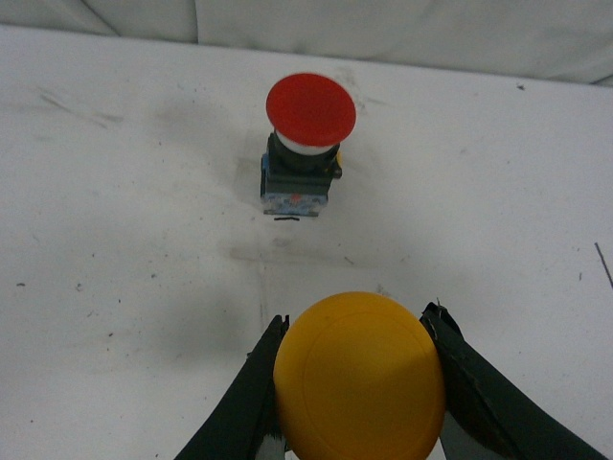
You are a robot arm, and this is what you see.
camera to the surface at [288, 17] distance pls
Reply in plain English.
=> Estimated at 23.7 centimetres.
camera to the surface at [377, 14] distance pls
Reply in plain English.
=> Estimated at 24.0 centimetres.
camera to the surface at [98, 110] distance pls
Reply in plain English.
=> Estimated at 23.1 centimetres.
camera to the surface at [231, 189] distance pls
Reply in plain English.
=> Estimated at 22.3 centimetres.
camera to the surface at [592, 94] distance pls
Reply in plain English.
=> Estimated at 31.1 centimetres.
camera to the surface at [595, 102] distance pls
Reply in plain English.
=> Estimated at 30.8 centimetres.
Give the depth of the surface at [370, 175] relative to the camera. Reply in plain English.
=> 24.2 centimetres.
